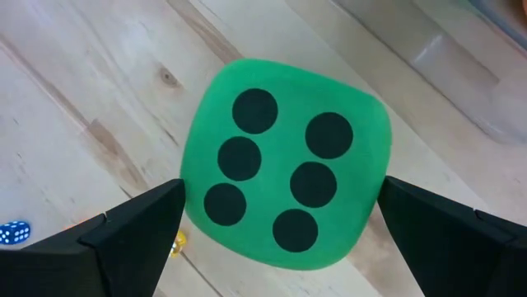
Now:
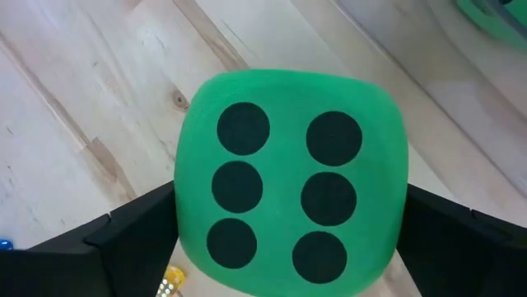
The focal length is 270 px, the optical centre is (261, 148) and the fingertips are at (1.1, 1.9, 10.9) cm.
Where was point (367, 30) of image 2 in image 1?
out of view
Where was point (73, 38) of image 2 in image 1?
[66, 31]
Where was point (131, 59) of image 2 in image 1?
[120, 45]
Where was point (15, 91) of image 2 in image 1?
[17, 84]
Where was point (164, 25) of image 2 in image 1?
[148, 12]
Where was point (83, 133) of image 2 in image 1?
[82, 116]
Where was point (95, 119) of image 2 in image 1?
[93, 102]
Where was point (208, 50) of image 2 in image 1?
[190, 30]
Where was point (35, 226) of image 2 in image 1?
[48, 206]
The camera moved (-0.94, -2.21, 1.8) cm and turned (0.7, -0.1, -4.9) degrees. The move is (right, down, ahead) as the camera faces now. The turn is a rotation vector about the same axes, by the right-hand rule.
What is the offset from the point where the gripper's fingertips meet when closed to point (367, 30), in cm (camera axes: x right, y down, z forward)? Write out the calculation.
Same point in image 1: out of view, so can't triangulate
Depth by eye: about 15.7 cm
Right of the camera = (x - centre x) * depth / focal length = (367 - 261) * 15.7 / 270 = 6.2 cm
Down from the camera = (y - centre y) * depth / focal length = (30 - 148) * 15.7 / 270 = -6.9 cm
From the fingertips = (right, down, depth) - fingertips = (6.2, -6.9, 15.7) - (1.1, 1.9, 10.9) = (5.1, -8.8, 4.8) cm
If I closed now, would that point be between the fingertips? no
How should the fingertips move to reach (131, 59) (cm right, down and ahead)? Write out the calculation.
Same point in image 1: (120, 45)
Lens distortion: small
With the camera's turn undone = (120, 45) rotated by (-0.7, 0.1, 4.9) degrees = (130, 37)
Shift in y = 37 - 59 = -22 px
Pixels from centre = 37 - 148 = -111 px
Depth = (focal length * move down - pixels from centre * move ahead) / shift = (270 * (-2.21) - (-111) * 1.8) / (-22) = (-596.7 - (-199.8)) / (-22) = -396.9 / (-22) = 18.0 cm
Right of the camera = (x - centre x) * depth / focal length = (131 - 261) * 18.0 / 270 = -8.7 cm
Down from the camera = (y - centre y) * depth / focal length = (59 - 148) * 18.0 / 270 = -5.9 cm
From the fingertips = (right, down, depth) - fingertips = (-8.7, -5.9, 18.0) - (1.1, 1.9, 10.9) = (-9.8, -7.8, 7.1) cm
If I closed now, would that point be between the fingertips? no
